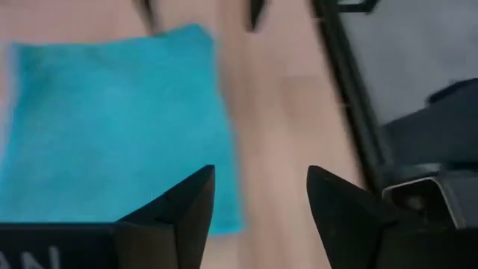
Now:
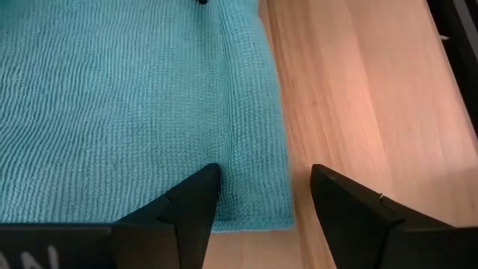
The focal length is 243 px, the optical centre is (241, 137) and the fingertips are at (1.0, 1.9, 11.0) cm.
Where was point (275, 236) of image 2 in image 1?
[227, 241]
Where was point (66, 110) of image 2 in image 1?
[84, 155]
